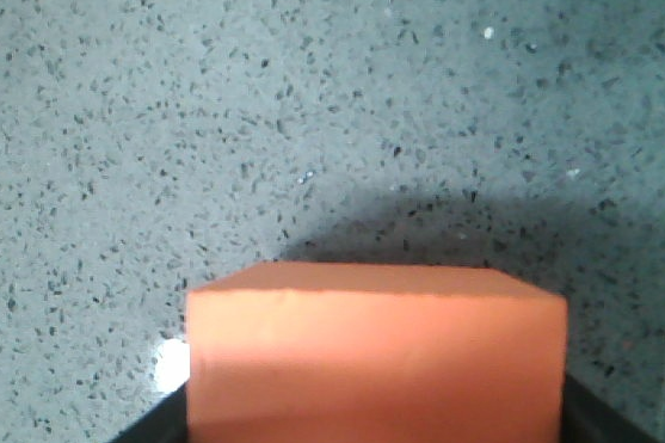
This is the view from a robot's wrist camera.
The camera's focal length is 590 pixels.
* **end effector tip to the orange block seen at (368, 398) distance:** 27 millimeters
